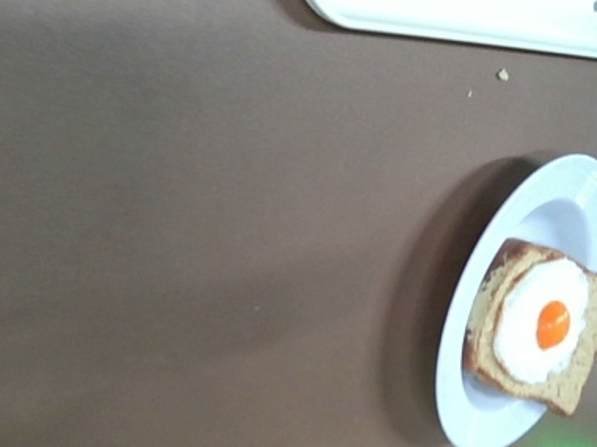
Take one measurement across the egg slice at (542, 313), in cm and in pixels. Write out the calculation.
Actual size ≈ 9.0 cm
Opposite edges: (518, 380), (563, 260)
Size in pixels = √((563 − 518)² + (380 − 260)²) = 128 px
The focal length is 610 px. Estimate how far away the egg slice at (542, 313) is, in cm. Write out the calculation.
Depth = focal length × actual size / size in pixels = 610 × 9.0 / 128 = 42.9 cm
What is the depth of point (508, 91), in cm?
37.2
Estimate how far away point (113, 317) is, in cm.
24.1
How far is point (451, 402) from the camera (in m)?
0.39
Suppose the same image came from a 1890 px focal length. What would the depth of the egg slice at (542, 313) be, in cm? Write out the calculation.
Depth = focal length × actual size / size in pixels = 1890 × 9.0 / 128 = 132.9 cm
